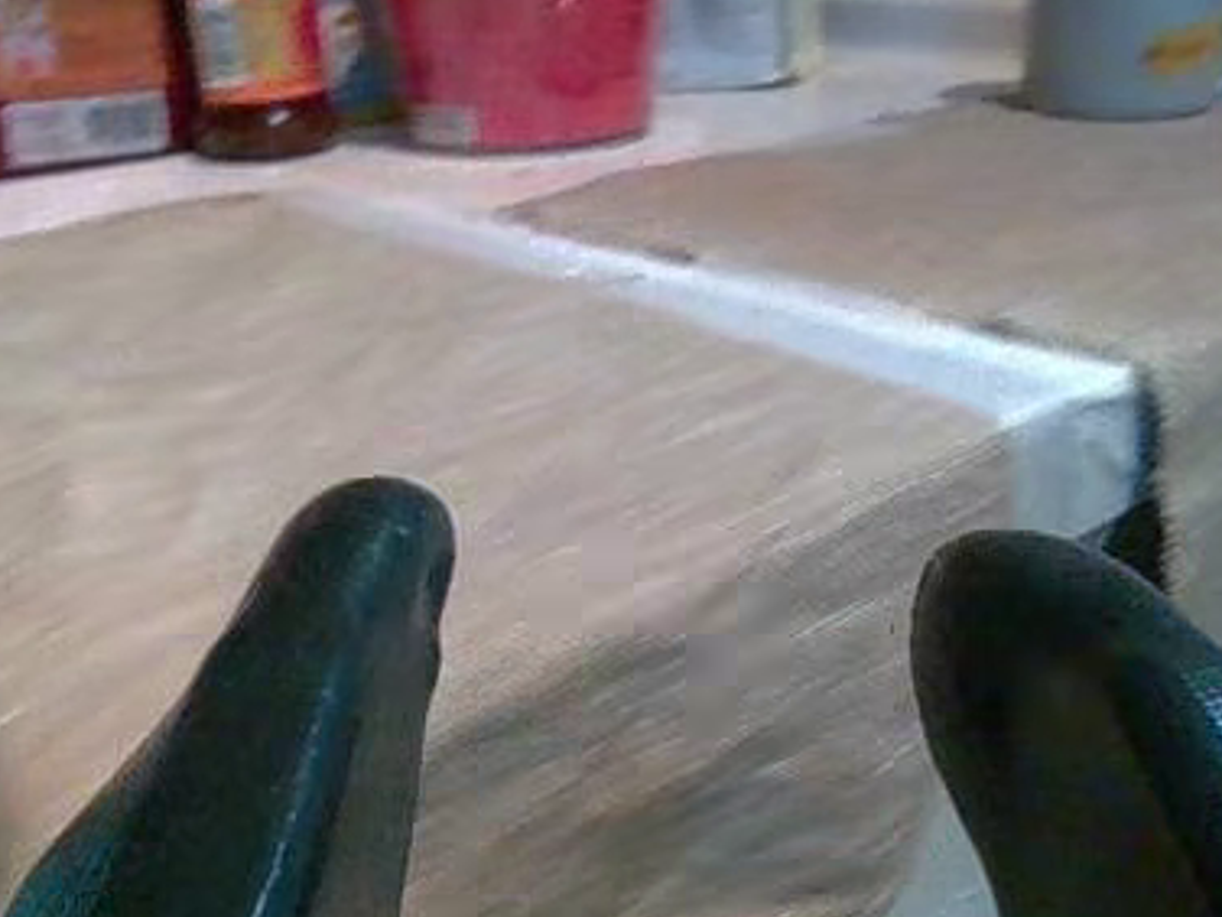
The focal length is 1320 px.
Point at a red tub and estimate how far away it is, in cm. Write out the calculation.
Location: (576, 37)
Edge pixels: (399, 46), (658, 27)
Span in the image = √((658 - 399)² + (46 - 27)²) = 260 px
Real span ≈ 10.6 cm
Depth = focal length · real span / span in the image = 1320 · 10.6 / 260 = 53.8 cm
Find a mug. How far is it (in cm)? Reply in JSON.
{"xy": [1142, 37], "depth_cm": 51.8}
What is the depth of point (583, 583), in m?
0.208
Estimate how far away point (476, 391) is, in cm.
28.8
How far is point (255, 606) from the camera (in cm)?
8.4
